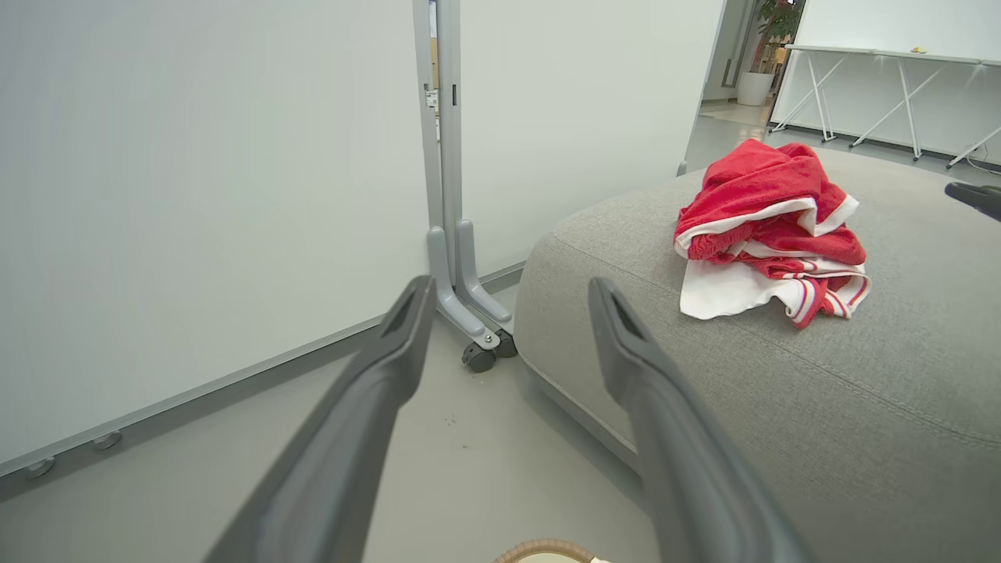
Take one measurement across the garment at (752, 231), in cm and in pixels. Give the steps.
Physical size ≈ 17.7 cm
Endpoints: (676, 226), (857, 240)
Size in the image = √((857 - 676)² + (240 - 226)²) = 182 px
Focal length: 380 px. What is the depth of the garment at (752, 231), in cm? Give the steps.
Distance = focal length · physical size / size in the image = 380 · 17.7 / 182 = 37.0 cm
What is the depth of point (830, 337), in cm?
34.3
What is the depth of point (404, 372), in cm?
7.9
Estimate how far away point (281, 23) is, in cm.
48.3
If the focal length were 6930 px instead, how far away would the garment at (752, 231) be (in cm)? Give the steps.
Distance = focal length · physical size / size in the image = 6930 · 17.7 / 182 = 674.0 cm
